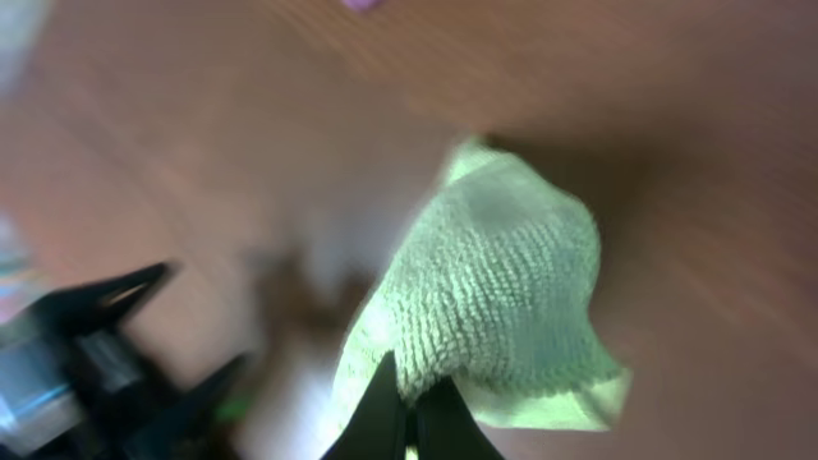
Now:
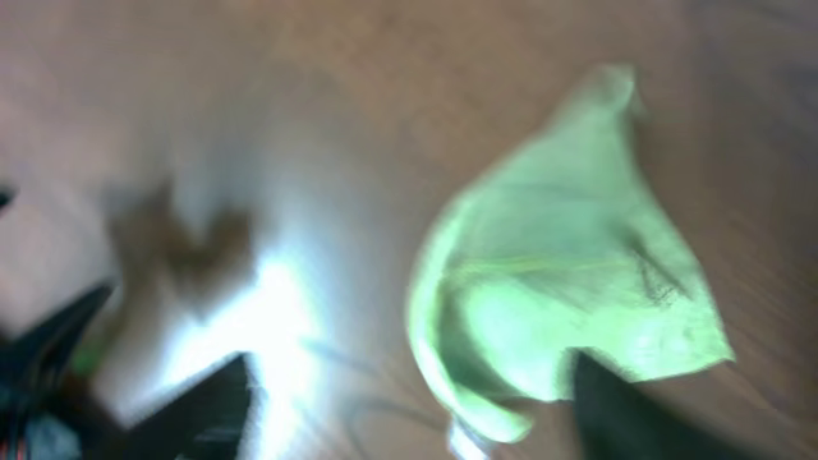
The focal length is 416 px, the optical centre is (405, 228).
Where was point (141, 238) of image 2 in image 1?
[276, 298]
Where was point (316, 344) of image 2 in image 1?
hidden
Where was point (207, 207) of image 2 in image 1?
[333, 268]
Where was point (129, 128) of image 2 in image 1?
[266, 195]
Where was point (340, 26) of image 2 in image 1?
[457, 73]
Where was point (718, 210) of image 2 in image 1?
out of view
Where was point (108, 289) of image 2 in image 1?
[243, 358]
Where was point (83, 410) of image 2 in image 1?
out of view
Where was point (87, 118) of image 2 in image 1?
[233, 188]
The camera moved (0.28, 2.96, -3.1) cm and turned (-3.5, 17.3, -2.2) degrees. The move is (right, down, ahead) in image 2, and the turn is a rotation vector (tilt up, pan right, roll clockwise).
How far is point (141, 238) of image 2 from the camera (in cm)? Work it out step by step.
Match in image 1: (276, 298)
Lens distortion: small
Without the rotation = (276, 298) rotated by (3.5, -17.3, 2.2) degrees = (118, 273)
Parallax in y = 273 - 238 = 35 px
Pixels from centre = 273 - 228 = 45 px
Depth = (focal length · move down - pixels from centre · move ahead) / parallax = (416 · 2.96 - 45 · (-3.1)) / 35 = (1231.36 - (-139.5)) / 35 = 1370.86 / 35 = 39.2 cm
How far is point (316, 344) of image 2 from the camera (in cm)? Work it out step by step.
Match in image 1: hidden, so can't triangulate
Depth ≈ 37.6 cm
